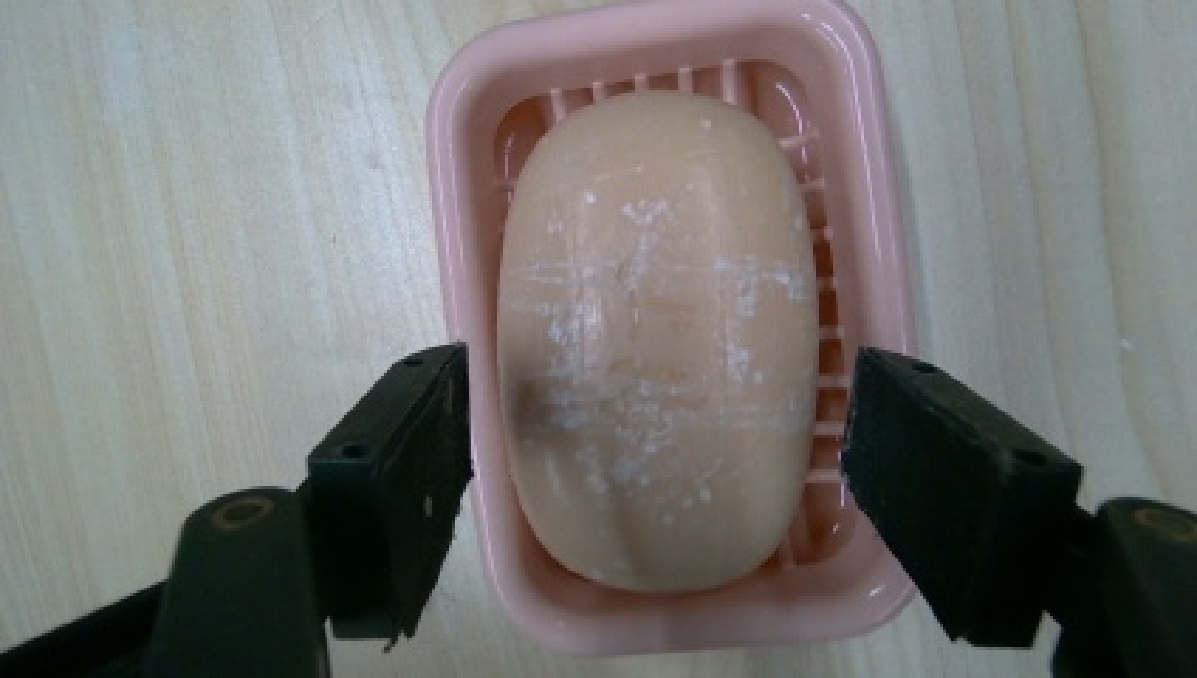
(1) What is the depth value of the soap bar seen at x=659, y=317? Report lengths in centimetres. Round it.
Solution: 10 centimetres
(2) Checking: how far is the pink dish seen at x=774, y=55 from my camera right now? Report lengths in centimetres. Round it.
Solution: 11 centimetres
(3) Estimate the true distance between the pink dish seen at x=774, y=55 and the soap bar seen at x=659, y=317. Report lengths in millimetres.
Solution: 55 millimetres
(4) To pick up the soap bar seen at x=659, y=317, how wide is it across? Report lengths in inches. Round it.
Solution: 2 inches
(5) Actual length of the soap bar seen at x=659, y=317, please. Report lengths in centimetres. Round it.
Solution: 9 centimetres
